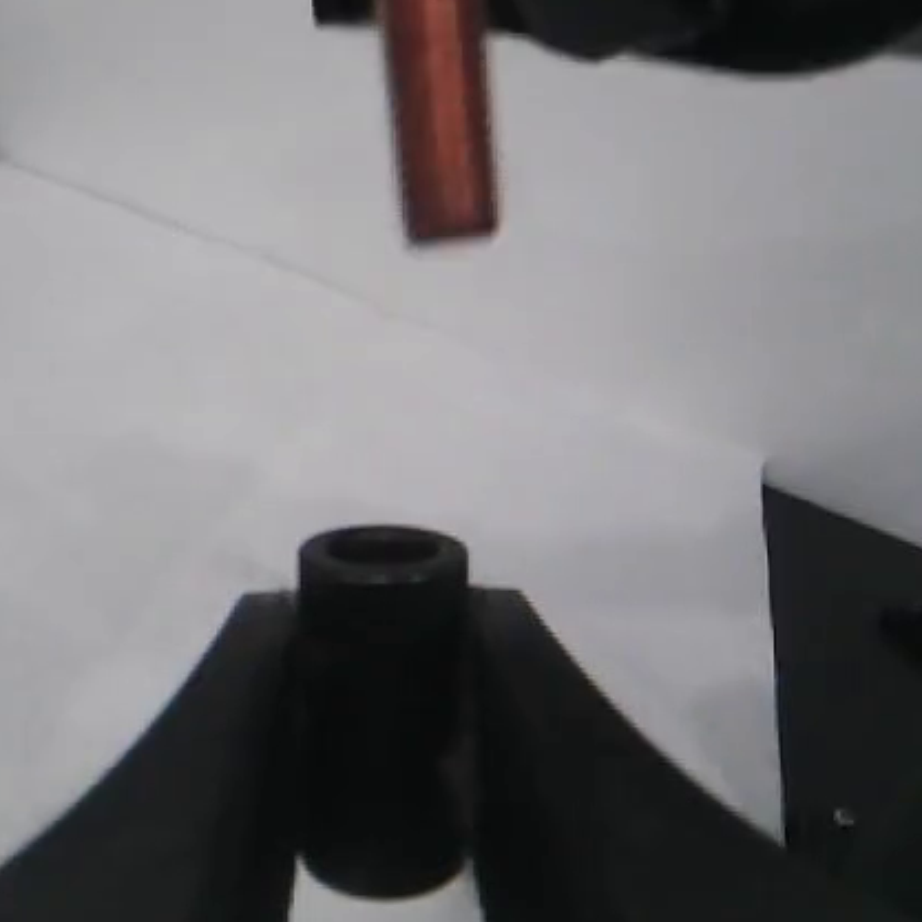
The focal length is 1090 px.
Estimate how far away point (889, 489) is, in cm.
65.9
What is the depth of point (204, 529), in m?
0.510
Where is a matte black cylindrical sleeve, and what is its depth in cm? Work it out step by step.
Position in the image: (381, 737)
Opposite edges: (379, 525), (379, 898)
Span in the image = 898 − 525 = 373 px
Real span ≈ 3.6 cm
Depth = focal length × real span / span in the image = 1090 × 3.6 / 373 = 10.5 cm
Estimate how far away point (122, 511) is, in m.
0.506
